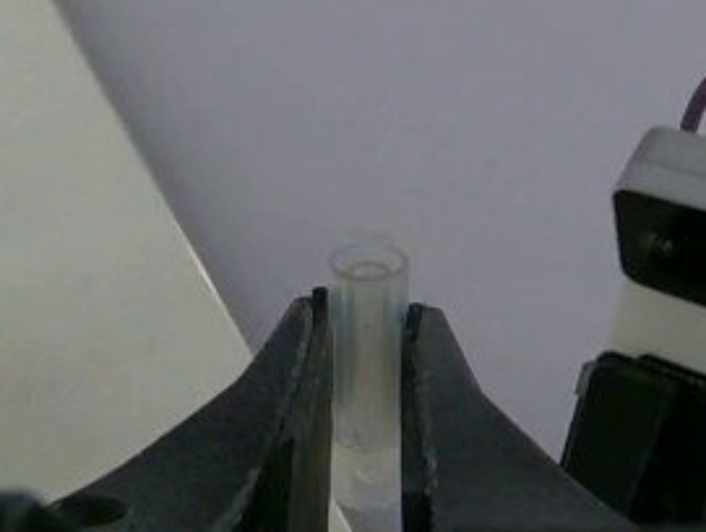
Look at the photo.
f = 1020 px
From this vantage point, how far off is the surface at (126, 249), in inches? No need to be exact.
30 in
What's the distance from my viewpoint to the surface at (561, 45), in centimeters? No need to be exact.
79 cm
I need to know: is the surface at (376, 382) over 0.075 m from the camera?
Yep
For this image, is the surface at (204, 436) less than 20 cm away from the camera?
Yep
